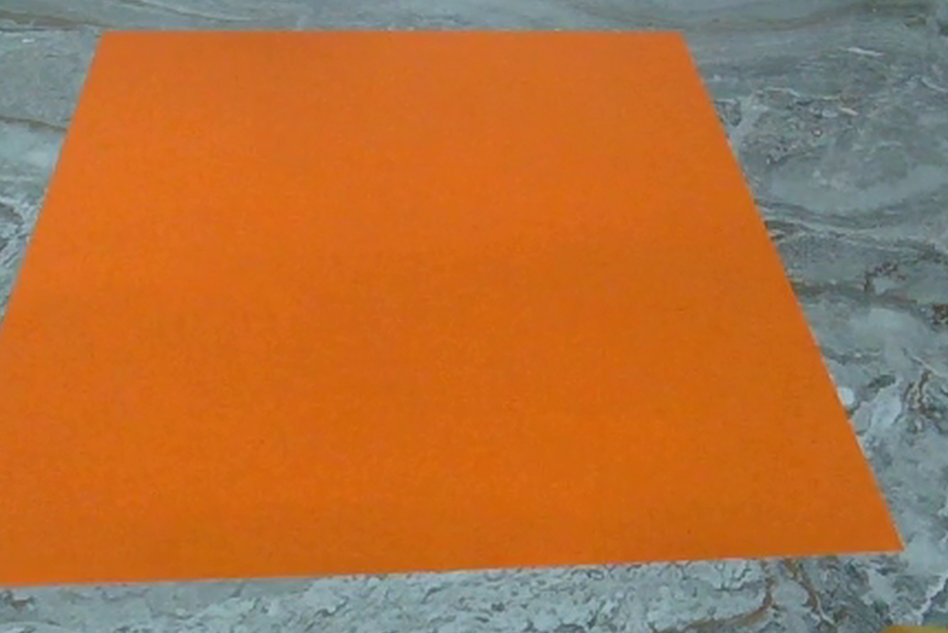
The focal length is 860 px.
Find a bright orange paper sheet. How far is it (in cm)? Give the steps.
Pixel: (375, 303)
Endpoints: (9, 310), (791, 289)
Span in pixels = sqrt((791 - 9)^2 + (310 - 289)^2) = 782 px
True span ≈ 19.5 cm
Depth = focal length * true span / span in pixels = 860 * 19.5 / 782 = 21.4 cm
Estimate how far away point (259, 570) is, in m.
0.17
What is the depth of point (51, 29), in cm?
28.5
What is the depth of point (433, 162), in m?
0.25
